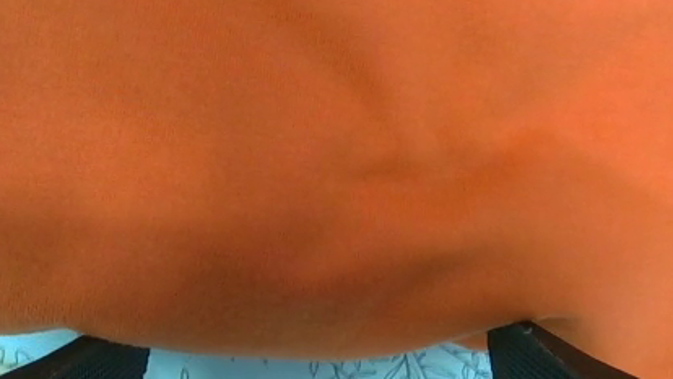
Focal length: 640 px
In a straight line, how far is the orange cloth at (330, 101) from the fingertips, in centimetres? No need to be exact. 5 centimetres
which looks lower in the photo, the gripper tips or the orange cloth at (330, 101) the gripper tips
